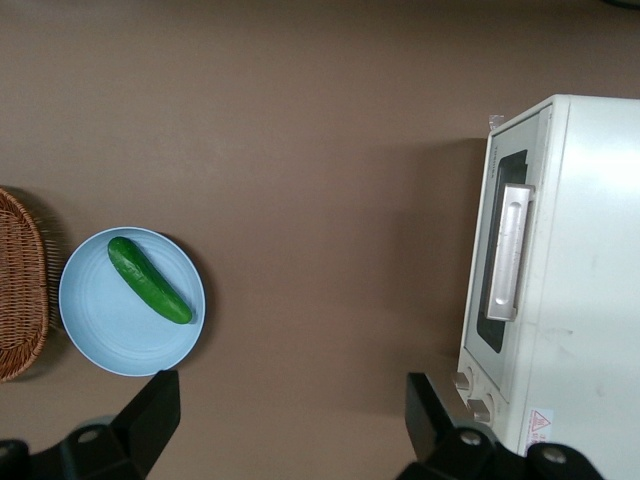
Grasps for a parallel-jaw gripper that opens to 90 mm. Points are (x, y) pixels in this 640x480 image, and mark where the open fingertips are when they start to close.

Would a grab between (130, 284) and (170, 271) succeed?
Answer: Yes

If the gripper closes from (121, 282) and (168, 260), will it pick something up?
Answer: Yes

